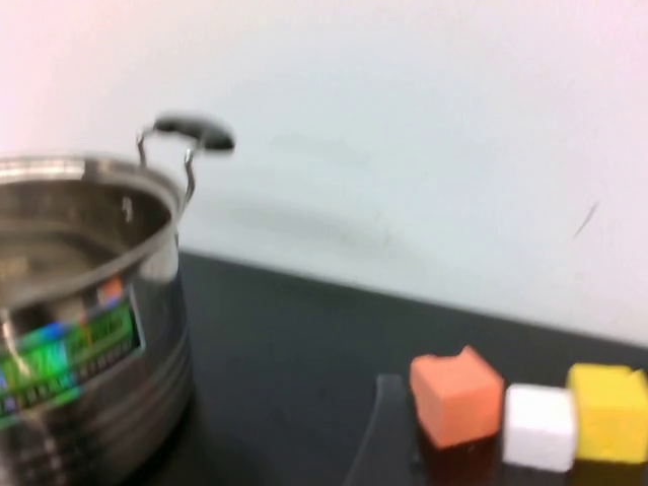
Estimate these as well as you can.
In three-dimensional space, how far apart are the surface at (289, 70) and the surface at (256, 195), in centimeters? about 11.2 cm
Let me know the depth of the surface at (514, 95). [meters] about 0.405 m
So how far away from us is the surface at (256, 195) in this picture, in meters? about 0.529 m
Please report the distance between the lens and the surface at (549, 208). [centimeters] about 42.3 cm
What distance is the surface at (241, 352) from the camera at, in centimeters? about 42.3 cm
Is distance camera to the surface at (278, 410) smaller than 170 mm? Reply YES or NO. NO
